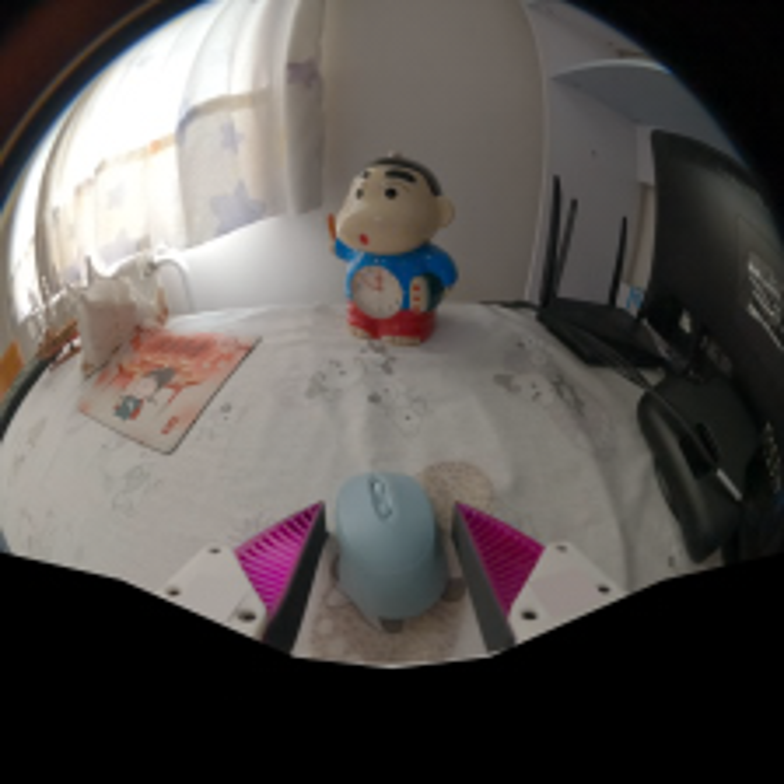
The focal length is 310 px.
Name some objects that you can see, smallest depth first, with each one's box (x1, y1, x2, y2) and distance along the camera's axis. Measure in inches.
cartoon boy figurine clock: [329, 154, 458, 343]; 10.0 in
orange mouse pad: [80, 329, 259, 452]; 11.4 in

